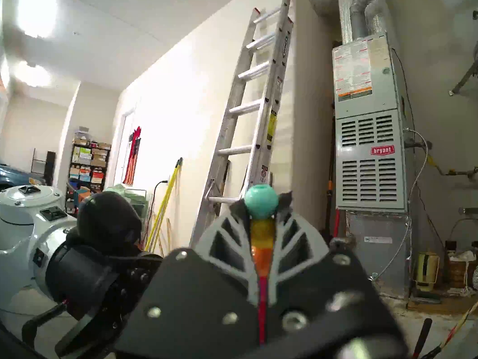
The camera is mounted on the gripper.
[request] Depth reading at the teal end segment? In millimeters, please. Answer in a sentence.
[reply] The teal end segment sits about 96 mm away.
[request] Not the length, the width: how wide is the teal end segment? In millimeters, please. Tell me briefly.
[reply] Somewhere near 15 mm.
